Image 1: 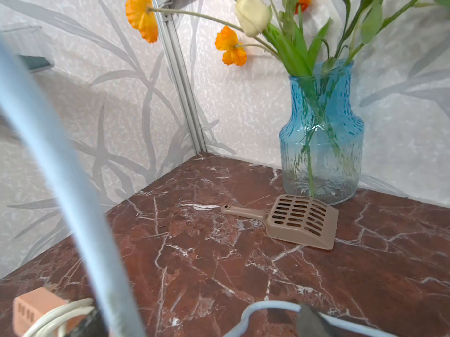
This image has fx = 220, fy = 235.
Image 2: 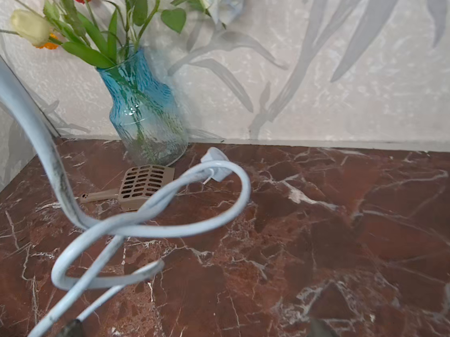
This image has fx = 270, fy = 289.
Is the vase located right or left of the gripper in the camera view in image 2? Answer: Left
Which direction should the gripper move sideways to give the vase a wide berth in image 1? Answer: Left
